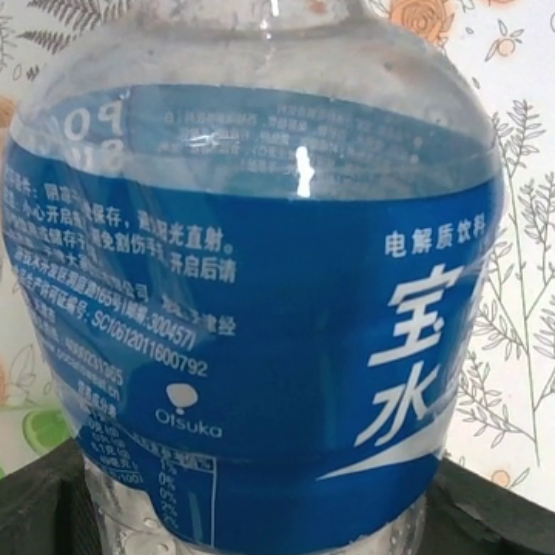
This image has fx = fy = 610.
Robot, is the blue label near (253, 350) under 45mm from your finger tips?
No

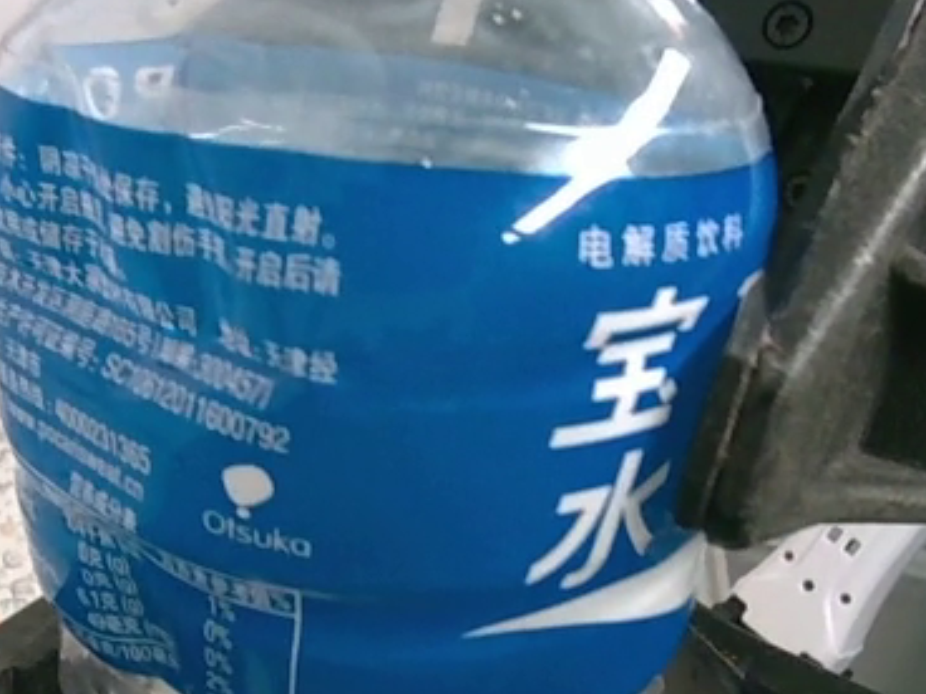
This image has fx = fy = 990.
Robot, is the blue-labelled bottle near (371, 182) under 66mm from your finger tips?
No

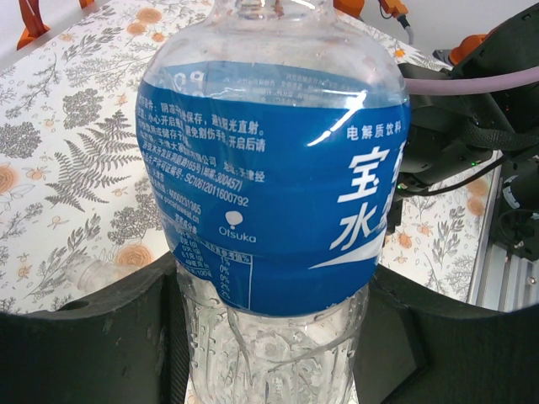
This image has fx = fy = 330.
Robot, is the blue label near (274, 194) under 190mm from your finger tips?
Yes

